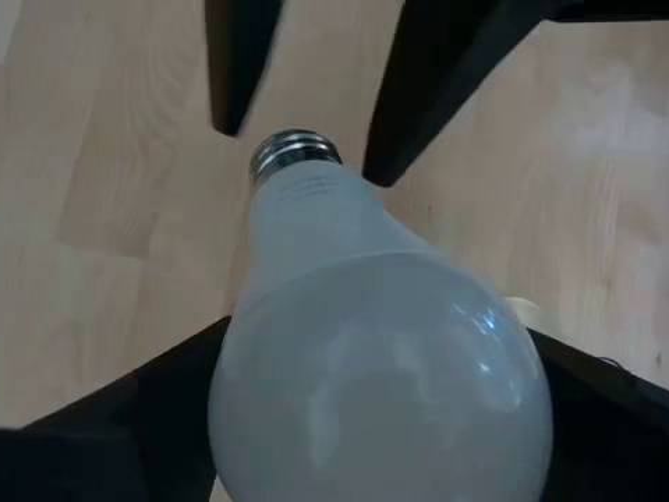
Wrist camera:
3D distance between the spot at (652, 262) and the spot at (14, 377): 406 mm
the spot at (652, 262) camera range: 337 mm
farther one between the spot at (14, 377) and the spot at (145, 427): The spot at (14, 377)
